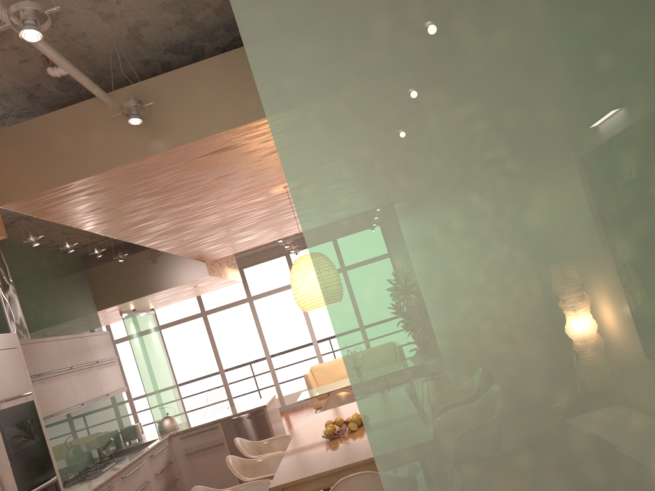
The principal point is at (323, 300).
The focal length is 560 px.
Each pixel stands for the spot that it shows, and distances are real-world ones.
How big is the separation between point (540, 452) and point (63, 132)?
2.81 metres

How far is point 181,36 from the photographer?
10.2 feet

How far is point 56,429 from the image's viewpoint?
5692 mm

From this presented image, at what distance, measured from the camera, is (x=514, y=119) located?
6.18 feet

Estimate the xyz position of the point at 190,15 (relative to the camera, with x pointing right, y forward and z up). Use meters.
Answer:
(-0.69, 2.93, 1.48)

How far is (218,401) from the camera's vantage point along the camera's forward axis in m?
11.8

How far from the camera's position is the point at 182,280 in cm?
734

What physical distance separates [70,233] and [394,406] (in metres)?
5.44

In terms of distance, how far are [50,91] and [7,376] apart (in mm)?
2059

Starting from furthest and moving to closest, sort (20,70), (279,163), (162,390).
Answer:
(162,390) > (279,163) > (20,70)

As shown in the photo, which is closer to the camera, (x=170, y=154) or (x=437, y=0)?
(x=437, y=0)

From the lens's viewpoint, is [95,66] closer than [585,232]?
No

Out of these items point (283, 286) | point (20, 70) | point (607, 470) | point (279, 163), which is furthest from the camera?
point (283, 286)

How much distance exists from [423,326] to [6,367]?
345 centimetres

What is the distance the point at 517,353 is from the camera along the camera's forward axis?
188 cm

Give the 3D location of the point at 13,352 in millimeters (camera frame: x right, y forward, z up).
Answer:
(-2318, 4226, -391)

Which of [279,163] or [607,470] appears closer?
[607,470]

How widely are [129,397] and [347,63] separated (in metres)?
11.2

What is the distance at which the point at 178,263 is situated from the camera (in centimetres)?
734

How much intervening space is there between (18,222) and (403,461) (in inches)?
191

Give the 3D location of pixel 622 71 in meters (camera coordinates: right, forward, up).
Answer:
(0.99, 1.86, 0.75)

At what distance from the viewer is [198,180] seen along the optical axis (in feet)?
12.2

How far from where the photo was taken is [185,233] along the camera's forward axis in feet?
17.1
